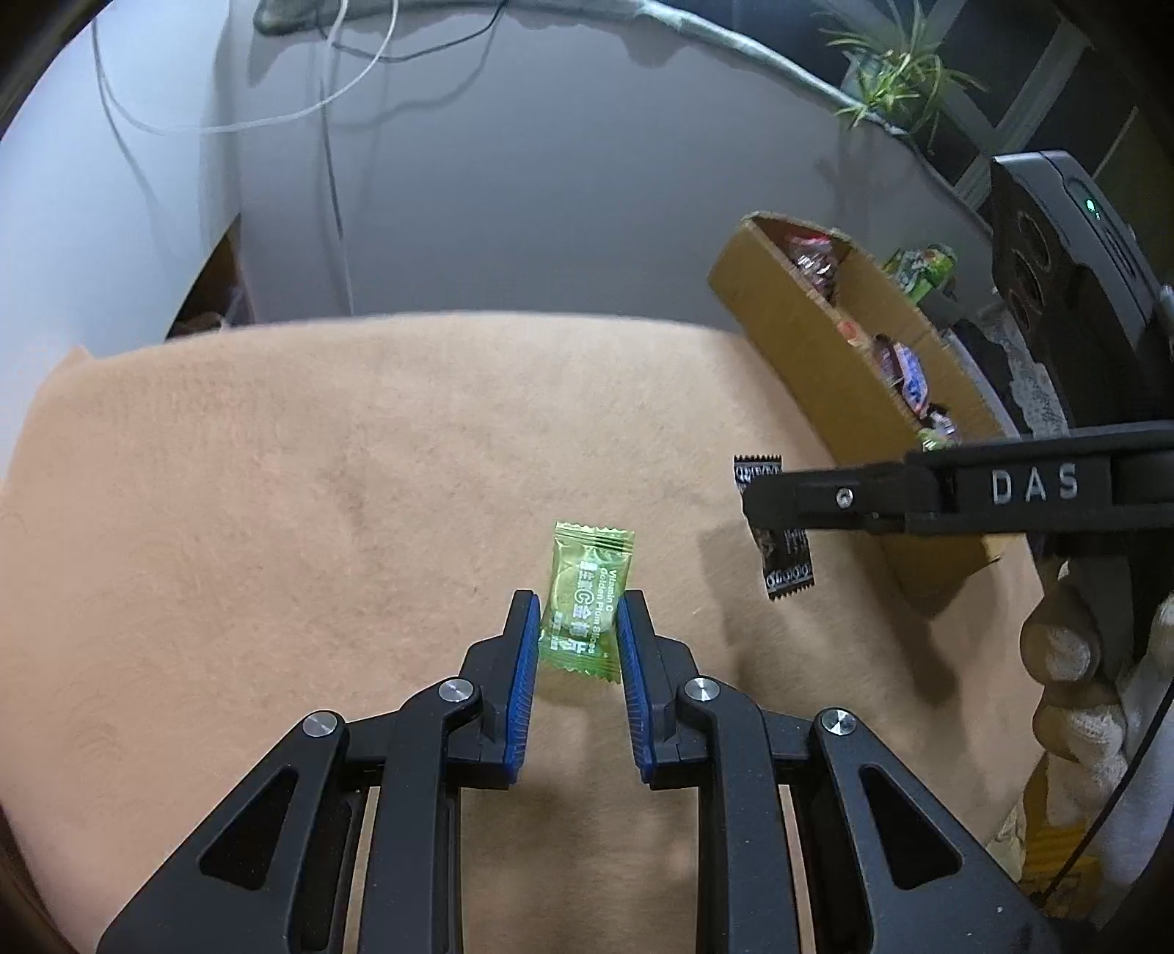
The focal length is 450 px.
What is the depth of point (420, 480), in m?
0.165
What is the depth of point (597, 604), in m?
0.125
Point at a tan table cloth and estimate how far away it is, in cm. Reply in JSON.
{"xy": [246, 531], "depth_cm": 13.5}
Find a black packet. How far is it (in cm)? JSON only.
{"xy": [789, 571], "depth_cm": 13.9}
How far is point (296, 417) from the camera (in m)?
0.161
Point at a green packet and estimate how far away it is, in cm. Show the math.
Position in the image: (588, 574)
Opposite edges: (578, 672), (593, 527)
Span in pixels = √((593 - 578)² + (672 - 527)²) = 146 px
True span ≈ 4.3 cm
Distance = focal length · true span / span in pixels = 450 · 4.3 / 146 = 13.3 cm
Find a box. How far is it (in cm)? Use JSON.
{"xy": [841, 392], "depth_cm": 21.5}
